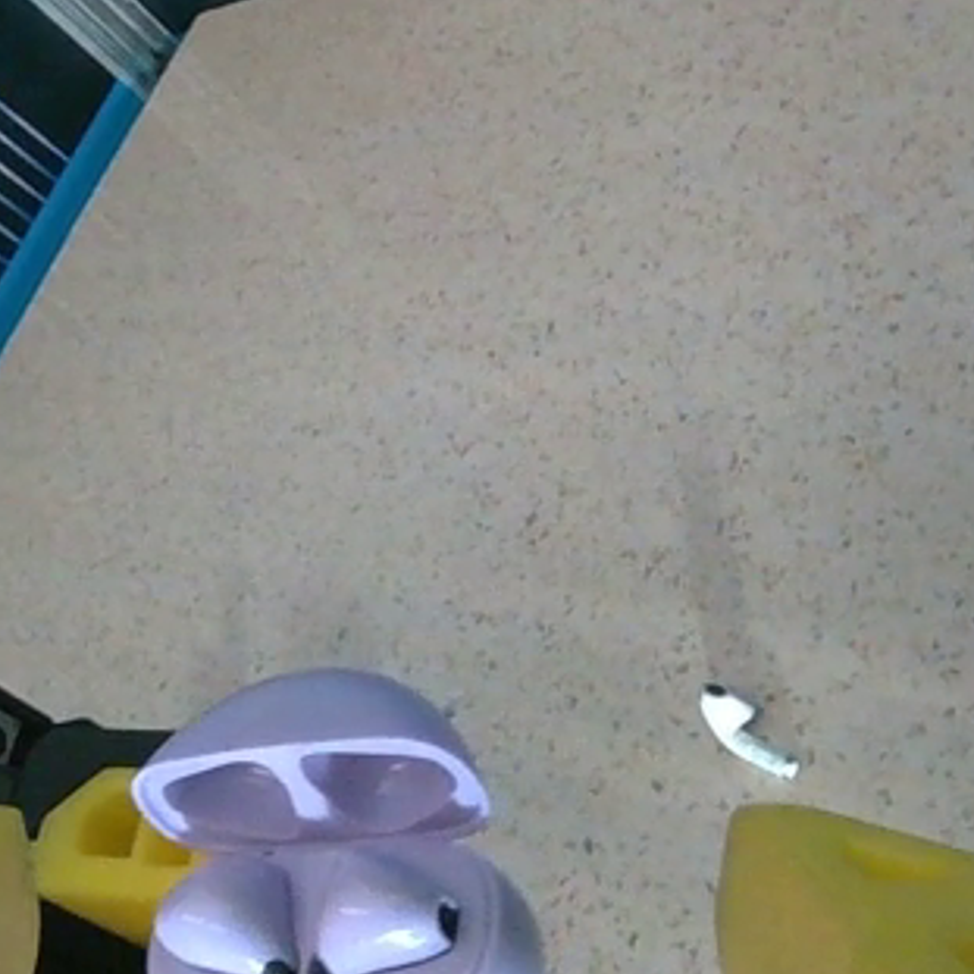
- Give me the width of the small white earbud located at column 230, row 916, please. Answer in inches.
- 0.6in.
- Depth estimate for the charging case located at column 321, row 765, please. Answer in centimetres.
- 14.9cm.
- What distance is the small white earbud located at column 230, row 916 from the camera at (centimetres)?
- 14.5cm.
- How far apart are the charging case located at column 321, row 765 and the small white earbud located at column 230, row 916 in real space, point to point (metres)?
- 0.020m.
